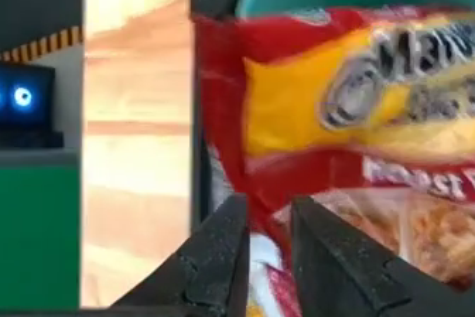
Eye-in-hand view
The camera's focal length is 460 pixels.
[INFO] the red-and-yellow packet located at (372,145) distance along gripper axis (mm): 24
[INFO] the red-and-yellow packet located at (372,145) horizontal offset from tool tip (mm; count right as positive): 31
